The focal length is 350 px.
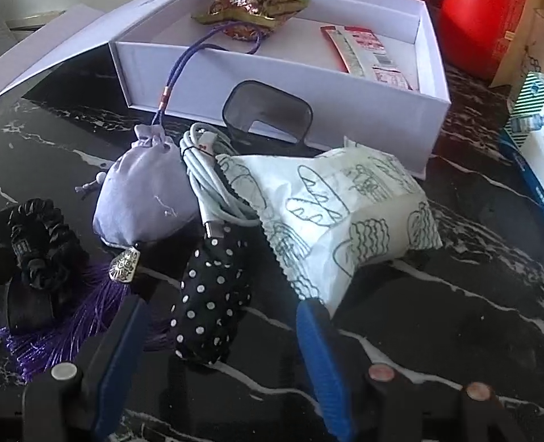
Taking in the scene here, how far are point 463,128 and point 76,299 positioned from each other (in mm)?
304

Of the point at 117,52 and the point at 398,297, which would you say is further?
the point at 117,52

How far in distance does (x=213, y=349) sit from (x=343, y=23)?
1.190 feet

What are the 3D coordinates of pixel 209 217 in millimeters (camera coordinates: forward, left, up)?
(151, 27, 2)

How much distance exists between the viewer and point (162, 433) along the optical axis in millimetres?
123

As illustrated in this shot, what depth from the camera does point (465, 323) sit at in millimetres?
160

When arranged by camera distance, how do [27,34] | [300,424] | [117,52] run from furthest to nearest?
[27,34] → [117,52] → [300,424]

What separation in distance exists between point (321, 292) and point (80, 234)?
0.453 feet

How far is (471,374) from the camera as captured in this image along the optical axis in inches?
5.64

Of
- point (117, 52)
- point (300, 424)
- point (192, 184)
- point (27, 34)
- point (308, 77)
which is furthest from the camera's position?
point (27, 34)

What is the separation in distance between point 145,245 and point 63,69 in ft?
0.89

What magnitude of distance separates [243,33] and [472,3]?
24.2 cm

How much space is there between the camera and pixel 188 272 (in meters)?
0.15

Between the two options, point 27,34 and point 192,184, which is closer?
point 192,184

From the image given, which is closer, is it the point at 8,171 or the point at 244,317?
the point at 244,317

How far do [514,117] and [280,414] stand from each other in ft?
0.89

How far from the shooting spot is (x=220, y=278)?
0.470 ft

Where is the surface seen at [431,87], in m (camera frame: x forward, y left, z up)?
(0.219, -0.117, 0.092)

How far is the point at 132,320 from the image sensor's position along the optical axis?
0.307 ft

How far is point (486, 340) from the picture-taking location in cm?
15.4

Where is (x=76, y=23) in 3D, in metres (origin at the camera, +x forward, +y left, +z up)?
(0.384, 0.270, 0.286)

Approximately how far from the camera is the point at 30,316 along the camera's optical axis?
13.7 cm

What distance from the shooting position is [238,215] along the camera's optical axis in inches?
6.03
